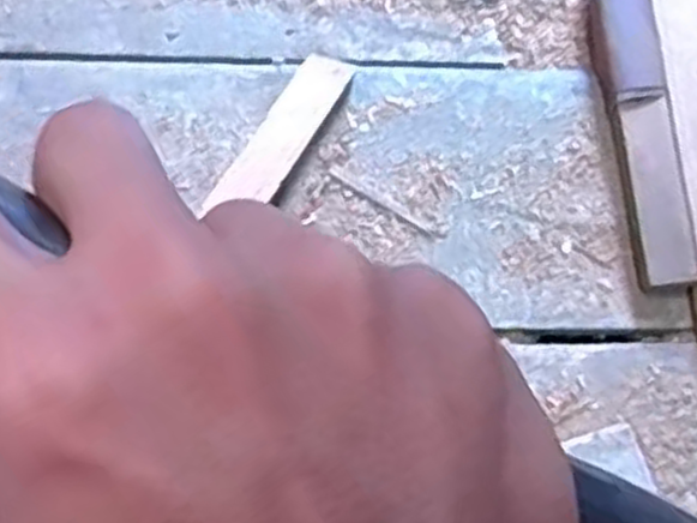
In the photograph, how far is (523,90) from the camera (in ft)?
2.165

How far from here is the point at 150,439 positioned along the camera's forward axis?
110 millimetres

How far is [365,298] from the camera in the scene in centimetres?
12.7

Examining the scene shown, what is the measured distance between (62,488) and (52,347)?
0.017m

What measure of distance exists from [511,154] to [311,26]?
162 millimetres

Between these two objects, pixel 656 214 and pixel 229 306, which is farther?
pixel 656 214

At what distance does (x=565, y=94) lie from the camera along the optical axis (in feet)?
2.177

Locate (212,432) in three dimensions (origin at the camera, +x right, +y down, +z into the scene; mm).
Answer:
(-16, 21, 112)

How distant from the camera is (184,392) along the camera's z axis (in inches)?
4.38

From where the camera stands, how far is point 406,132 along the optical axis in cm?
64.2

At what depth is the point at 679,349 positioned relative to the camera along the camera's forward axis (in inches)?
24.64

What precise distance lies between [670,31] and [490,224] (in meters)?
0.180

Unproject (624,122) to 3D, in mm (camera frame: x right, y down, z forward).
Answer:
(179, -90, 638)

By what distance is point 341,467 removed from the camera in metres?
0.120

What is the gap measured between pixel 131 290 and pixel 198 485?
25mm

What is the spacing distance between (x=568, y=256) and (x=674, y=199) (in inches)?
2.92

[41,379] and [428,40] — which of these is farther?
[428,40]

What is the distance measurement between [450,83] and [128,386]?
571 mm

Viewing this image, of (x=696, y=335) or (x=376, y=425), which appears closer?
(x=376, y=425)

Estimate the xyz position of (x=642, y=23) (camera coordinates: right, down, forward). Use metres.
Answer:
(0.195, -0.158, 0.653)

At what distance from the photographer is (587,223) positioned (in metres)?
0.646
